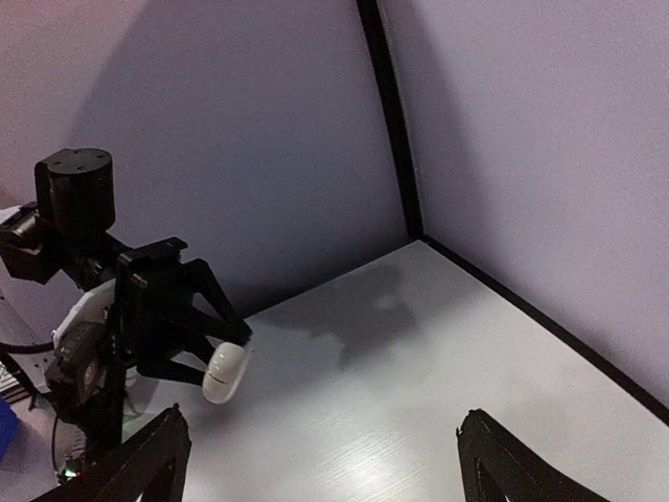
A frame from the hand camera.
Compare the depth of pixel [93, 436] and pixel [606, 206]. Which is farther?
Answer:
Pixel [93, 436].
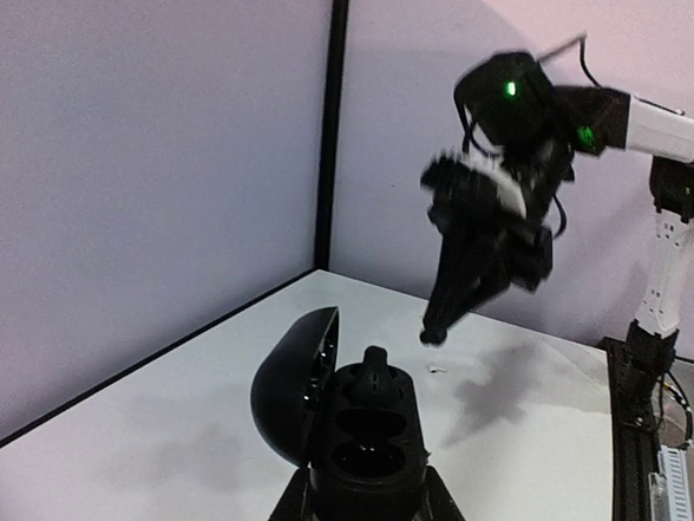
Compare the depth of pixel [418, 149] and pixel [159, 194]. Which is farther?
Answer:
Pixel [418, 149].
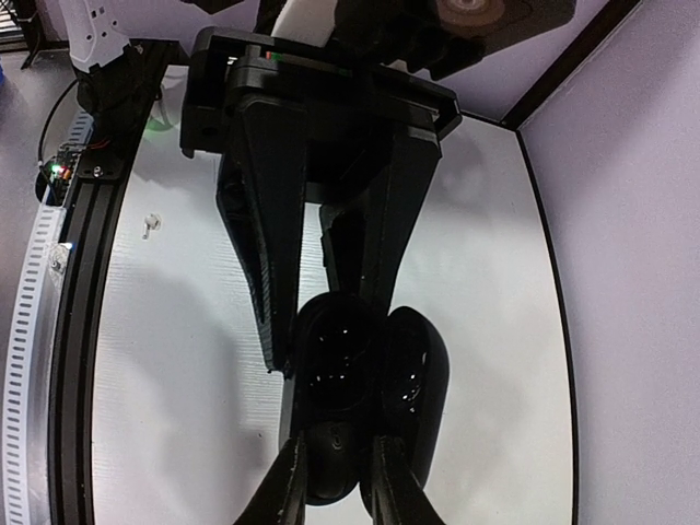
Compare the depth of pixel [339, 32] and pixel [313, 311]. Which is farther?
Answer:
Pixel [313, 311].
